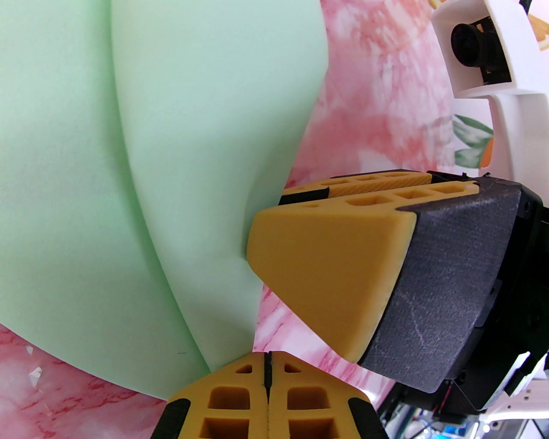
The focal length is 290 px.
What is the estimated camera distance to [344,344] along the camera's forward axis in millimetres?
56

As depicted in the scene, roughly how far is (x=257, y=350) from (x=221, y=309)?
0.108 feet

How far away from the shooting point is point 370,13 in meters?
0.15

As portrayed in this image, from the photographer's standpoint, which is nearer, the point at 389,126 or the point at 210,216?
the point at 210,216

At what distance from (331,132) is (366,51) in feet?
0.25

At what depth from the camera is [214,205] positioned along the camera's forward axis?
0.07 metres

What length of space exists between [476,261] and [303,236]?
4.1cm

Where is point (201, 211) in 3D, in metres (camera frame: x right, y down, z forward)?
(-0.016, -0.002, 0.071)

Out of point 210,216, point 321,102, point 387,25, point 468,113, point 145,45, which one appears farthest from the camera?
point 468,113

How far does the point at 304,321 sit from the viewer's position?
0.06 meters

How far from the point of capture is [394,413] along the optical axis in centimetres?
31.1

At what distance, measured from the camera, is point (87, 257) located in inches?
2.24

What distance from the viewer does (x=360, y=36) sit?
0.14m

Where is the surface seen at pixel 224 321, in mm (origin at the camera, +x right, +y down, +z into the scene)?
(-12, 30, 83)

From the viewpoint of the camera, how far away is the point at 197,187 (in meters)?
0.07

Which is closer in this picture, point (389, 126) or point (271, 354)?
point (271, 354)

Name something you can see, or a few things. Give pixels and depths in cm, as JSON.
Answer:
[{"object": "sheet", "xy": [125, 171], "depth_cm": 6.2}]

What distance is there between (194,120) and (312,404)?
85mm
